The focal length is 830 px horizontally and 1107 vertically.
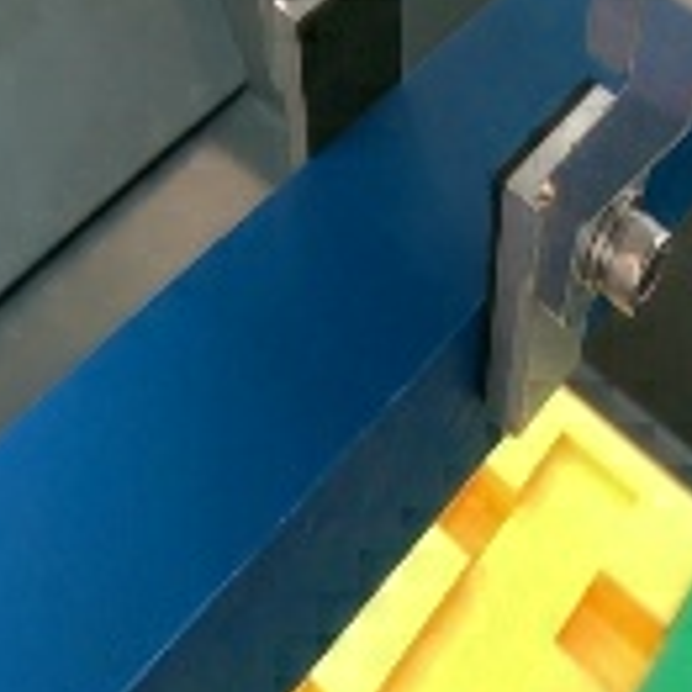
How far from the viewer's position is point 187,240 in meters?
0.499

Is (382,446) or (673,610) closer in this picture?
(382,446)

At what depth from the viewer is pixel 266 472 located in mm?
119

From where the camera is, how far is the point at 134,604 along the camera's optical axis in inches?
4.28

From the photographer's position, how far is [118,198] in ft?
1.704

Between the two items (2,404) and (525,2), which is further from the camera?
(2,404)

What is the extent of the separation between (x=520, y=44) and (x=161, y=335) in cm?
8.5

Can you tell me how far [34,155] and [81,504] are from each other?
1.351 ft

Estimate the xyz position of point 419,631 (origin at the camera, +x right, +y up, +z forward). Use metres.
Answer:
(0.029, -0.084, 0.315)

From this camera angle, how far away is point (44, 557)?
0.113 meters

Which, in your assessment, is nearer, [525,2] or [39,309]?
[525,2]

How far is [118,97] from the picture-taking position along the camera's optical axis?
0.519 metres

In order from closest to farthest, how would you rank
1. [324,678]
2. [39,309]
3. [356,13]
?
[356,13] → [324,678] → [39,309]

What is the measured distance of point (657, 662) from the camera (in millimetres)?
274

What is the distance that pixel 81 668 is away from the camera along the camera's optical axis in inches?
4.12

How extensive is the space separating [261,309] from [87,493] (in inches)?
1.39

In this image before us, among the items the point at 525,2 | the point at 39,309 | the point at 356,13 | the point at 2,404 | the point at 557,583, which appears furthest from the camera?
the point at 39,309

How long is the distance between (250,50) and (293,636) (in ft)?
1.515

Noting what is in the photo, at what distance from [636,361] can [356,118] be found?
0.291m

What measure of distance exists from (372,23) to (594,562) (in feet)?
0.758

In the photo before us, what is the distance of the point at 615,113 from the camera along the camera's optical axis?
0.121 m

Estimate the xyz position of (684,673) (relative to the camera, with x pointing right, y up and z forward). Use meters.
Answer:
(0.117, -0.085, 0.272)

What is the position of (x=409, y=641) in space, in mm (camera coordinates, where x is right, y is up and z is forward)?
(25, -86, 311)
